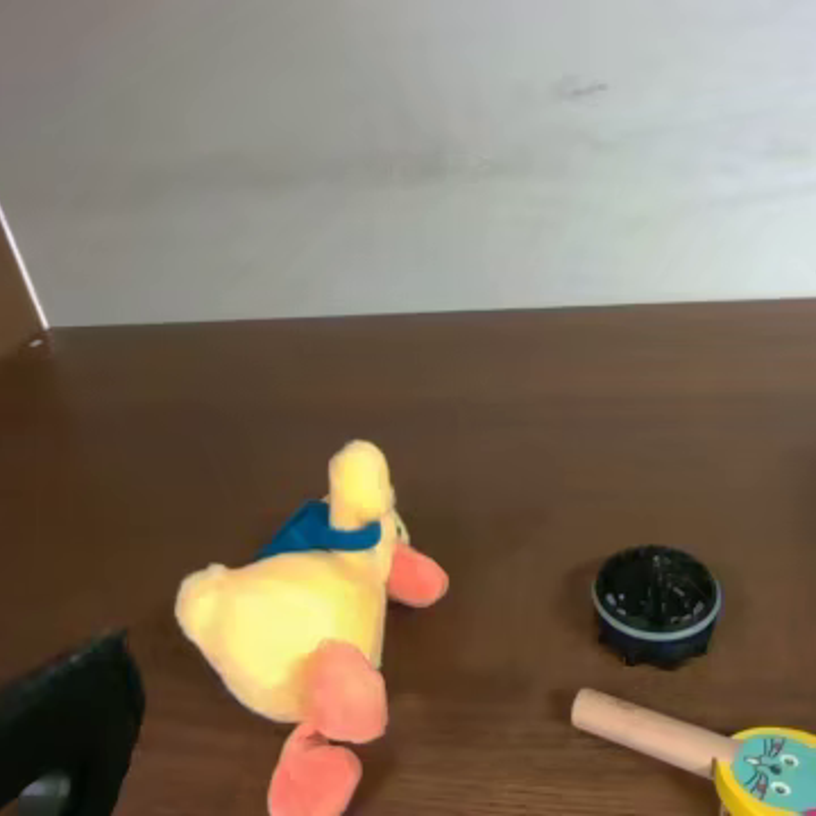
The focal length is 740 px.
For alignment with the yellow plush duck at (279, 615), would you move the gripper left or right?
The answer is left.
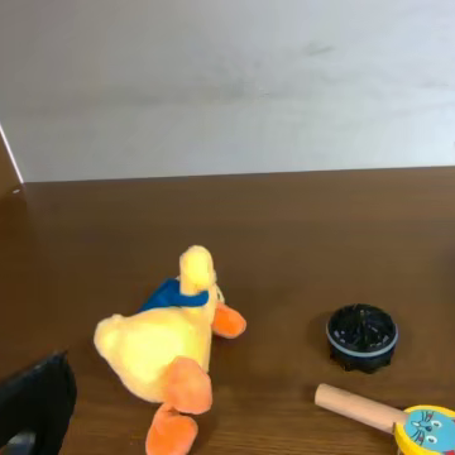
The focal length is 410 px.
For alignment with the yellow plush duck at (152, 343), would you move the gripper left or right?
The answer is left.
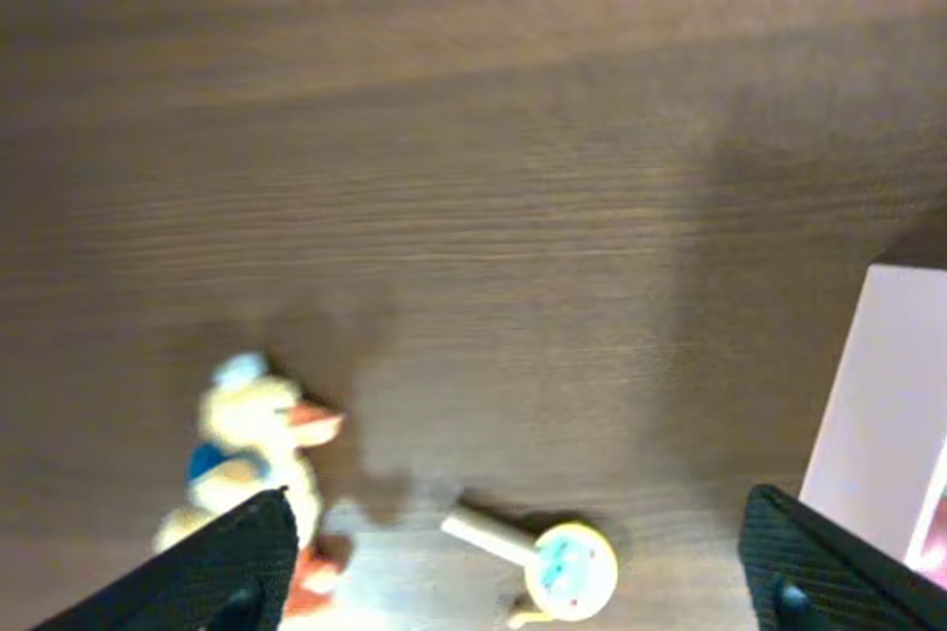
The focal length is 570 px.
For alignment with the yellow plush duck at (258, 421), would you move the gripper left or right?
The answer is left.
